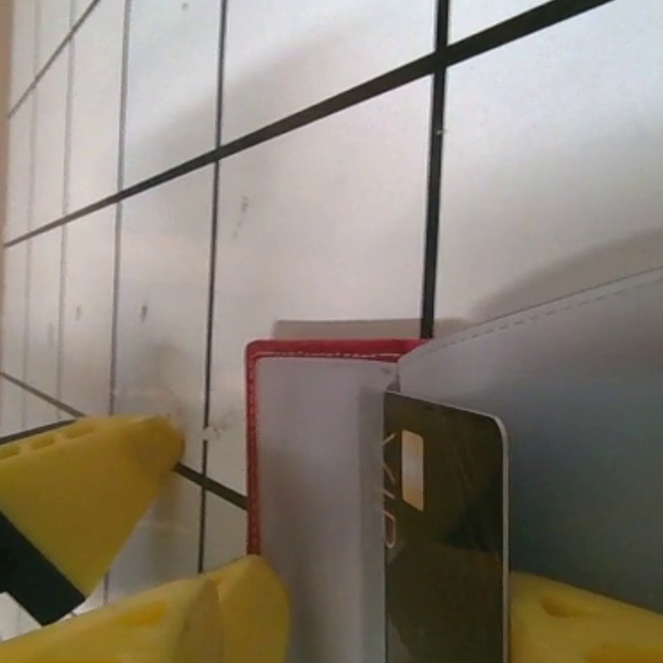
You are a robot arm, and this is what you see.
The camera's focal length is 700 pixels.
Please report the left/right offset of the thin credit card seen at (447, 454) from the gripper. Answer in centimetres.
Right by 1.4 cm.
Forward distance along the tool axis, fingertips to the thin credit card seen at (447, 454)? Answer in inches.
0.7 in.
